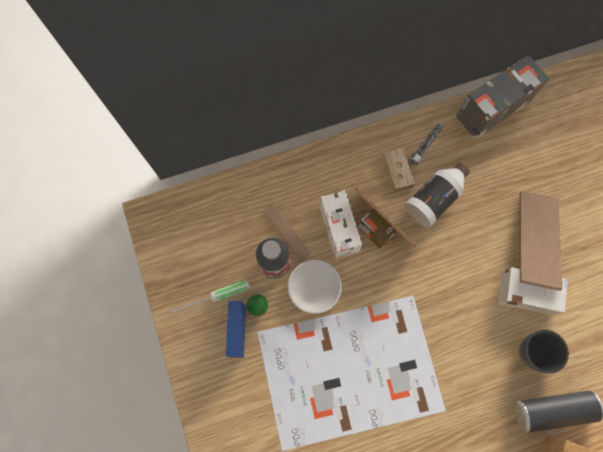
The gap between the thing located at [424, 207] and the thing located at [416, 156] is 3.9 centimeters.
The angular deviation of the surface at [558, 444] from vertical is 0 degrees.
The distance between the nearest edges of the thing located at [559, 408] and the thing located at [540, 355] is 4.1 centimeters.
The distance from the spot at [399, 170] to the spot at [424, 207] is 10.4 centimeters.
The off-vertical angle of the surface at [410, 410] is 90 degrees.
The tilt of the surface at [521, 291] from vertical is 90 degrees.
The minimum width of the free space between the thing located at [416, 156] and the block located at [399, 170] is 0.6 centimeters.
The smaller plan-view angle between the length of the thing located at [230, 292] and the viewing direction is 72 degrees.
